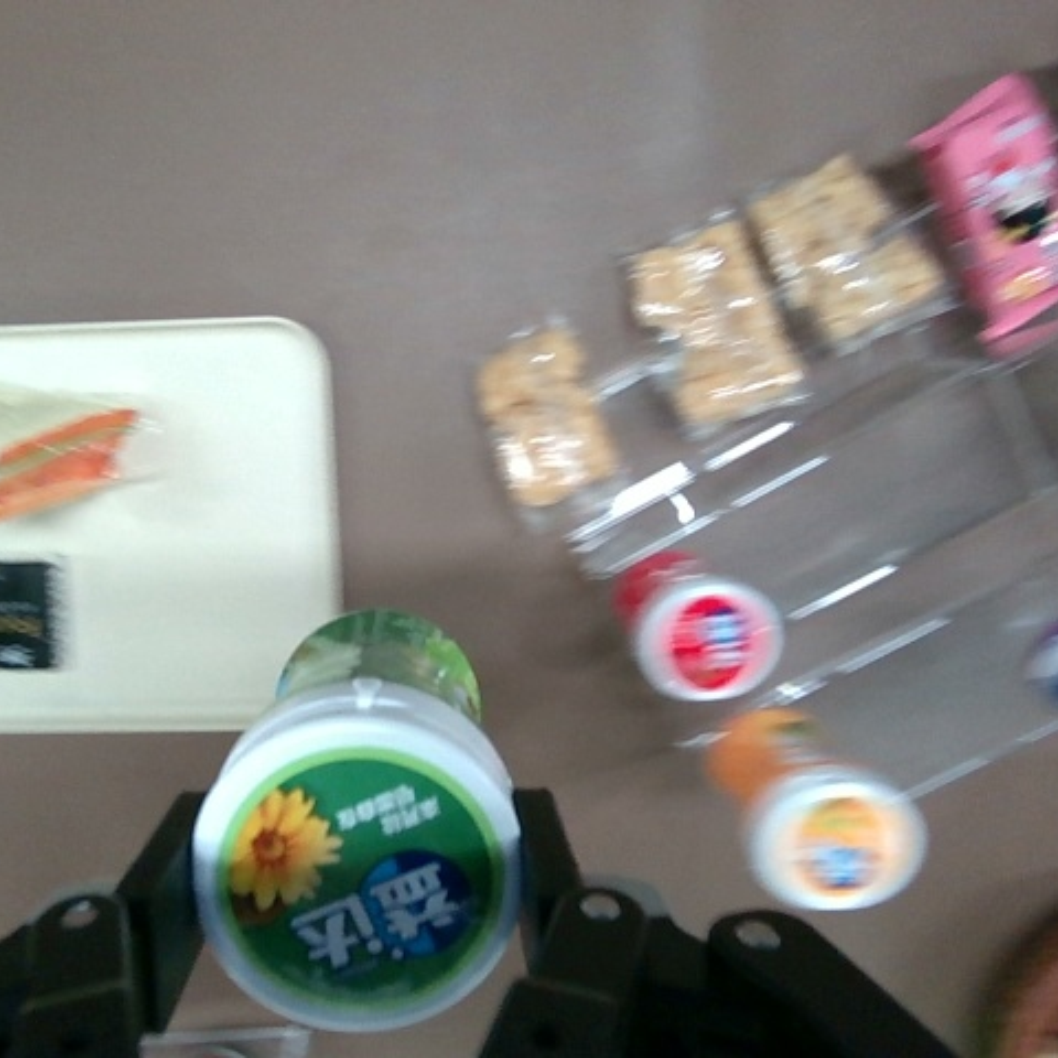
Of the red canister @ [702, 631] and the tray, the more remote from the camera is the tray.
A grasp on the red canister @ [702, 631] requires a jaw opening of about 5.8 cm.
The orange canister @ [829, 823] appears at a camera distance of 32.4 cm.
Seen from the camera, the green-and-yellow lid lies at a depth of 13.3 cm.
